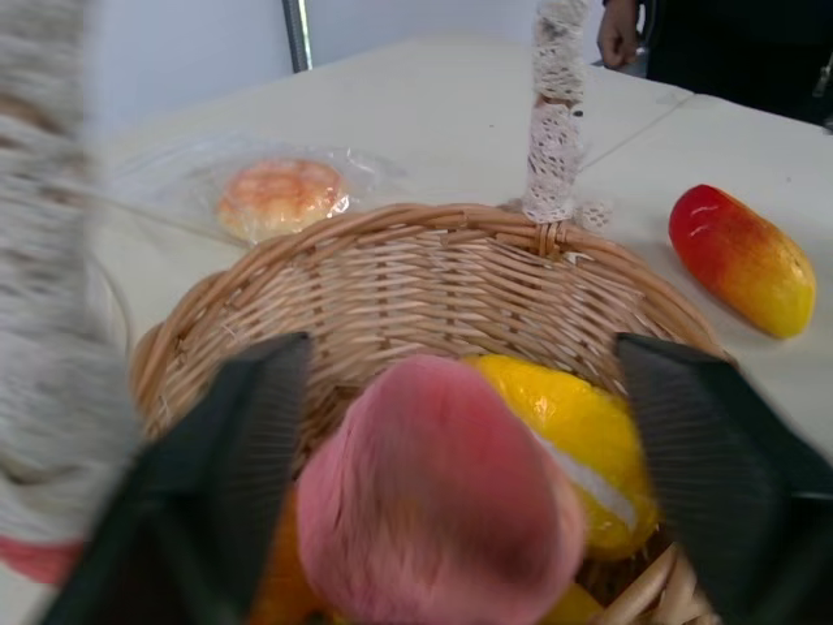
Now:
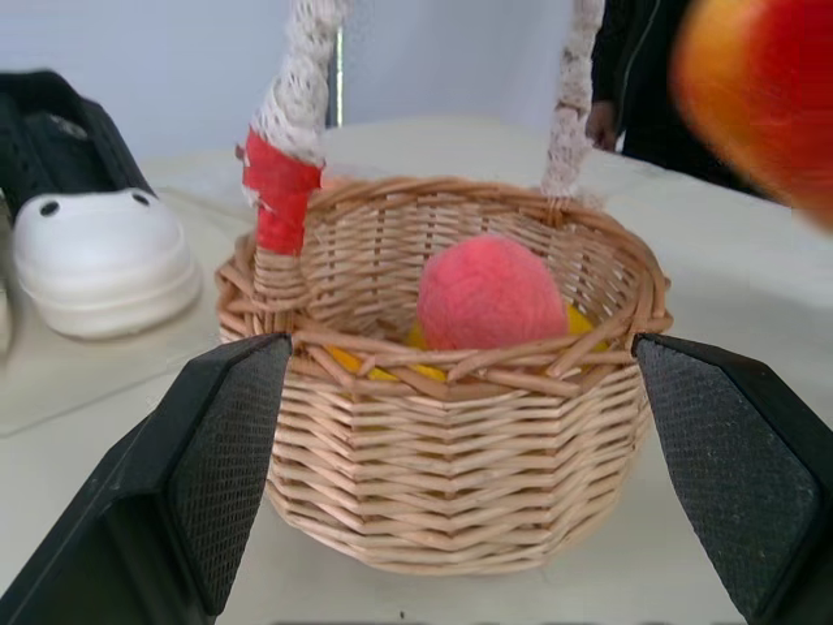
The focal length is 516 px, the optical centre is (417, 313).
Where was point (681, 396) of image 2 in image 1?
on the gripper
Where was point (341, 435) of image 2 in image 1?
out of view
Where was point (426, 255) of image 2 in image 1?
[382, 300]
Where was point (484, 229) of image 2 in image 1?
[452, 262]
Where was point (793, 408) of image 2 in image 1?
on the gripper
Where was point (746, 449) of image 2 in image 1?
on the gripper
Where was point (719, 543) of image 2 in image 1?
on the gripper
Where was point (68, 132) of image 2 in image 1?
out of view
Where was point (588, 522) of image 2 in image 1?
out of view
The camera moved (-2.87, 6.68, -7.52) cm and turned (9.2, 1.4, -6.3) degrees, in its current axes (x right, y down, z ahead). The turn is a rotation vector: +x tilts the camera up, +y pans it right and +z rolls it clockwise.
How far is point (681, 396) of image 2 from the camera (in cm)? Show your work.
In image 1: it moves with the camera, so can't triangulate
Depth by eye ≈ 8.5 cm
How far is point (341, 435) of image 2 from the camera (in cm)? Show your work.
In image 1: out of view, so can't triangulate
Depth by eye ≈ 16.6 cm
